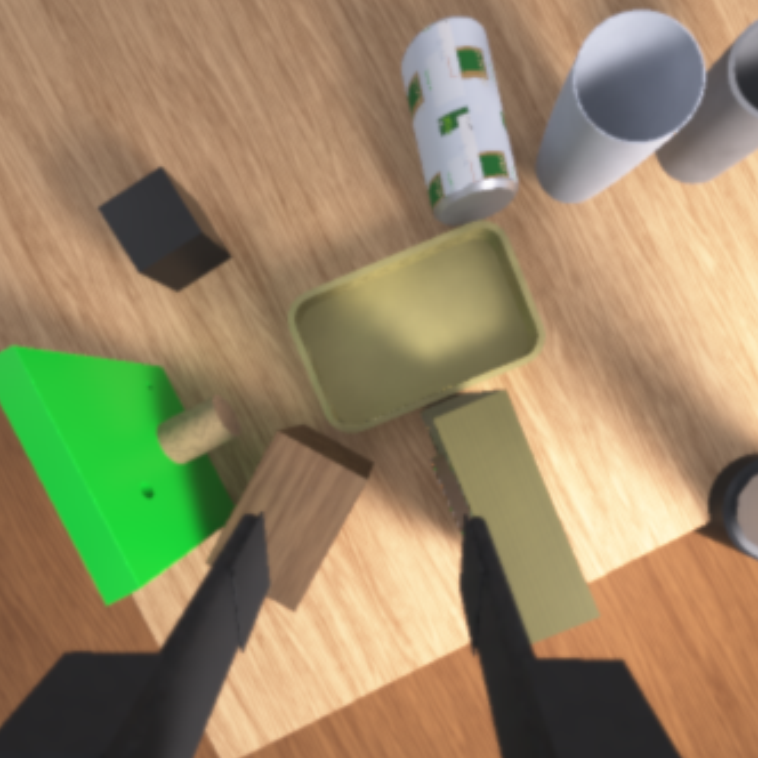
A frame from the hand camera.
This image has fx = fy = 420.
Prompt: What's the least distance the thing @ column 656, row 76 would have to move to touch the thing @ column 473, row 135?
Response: Approximately 2.6 centimeters

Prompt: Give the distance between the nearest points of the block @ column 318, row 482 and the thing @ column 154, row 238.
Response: Approximately 15.4 centimeters

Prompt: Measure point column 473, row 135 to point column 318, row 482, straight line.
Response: Approximately 26.3 centimeters

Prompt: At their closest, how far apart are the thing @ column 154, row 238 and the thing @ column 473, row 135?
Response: Approximately 17.1 centimeters

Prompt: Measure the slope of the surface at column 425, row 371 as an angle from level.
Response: Approximately 0°

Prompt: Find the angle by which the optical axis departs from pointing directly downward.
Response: Approximately 4°

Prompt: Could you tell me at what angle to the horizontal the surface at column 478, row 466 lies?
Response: Approximately 0°

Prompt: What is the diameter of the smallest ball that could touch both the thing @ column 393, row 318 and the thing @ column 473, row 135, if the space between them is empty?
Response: Approximately 0.8 centimeters

